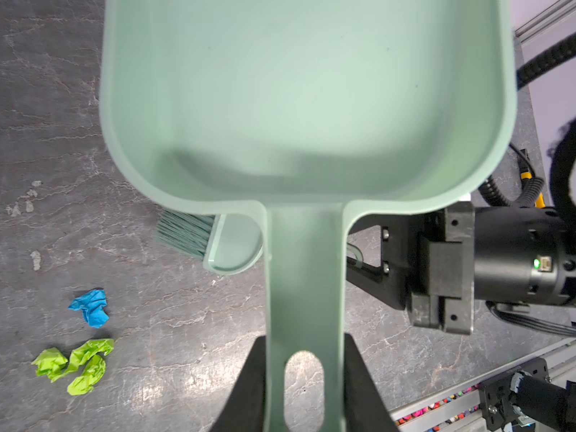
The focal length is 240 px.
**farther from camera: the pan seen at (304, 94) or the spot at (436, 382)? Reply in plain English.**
the spot at (436, 382)

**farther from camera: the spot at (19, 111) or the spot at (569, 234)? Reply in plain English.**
the spot at (19, 111)

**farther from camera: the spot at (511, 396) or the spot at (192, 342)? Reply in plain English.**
the spot at (511, 396)

